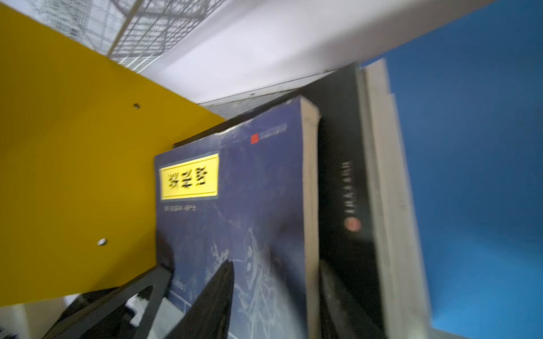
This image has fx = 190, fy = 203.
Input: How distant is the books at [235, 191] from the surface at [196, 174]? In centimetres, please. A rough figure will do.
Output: 5
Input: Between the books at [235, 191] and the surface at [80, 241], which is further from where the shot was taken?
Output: surface at [80, 241]
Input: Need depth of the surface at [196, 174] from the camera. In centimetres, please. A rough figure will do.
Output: 15
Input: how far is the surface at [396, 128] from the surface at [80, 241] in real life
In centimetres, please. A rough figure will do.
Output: 25
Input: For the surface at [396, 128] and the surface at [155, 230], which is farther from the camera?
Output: surface at [155, 230]
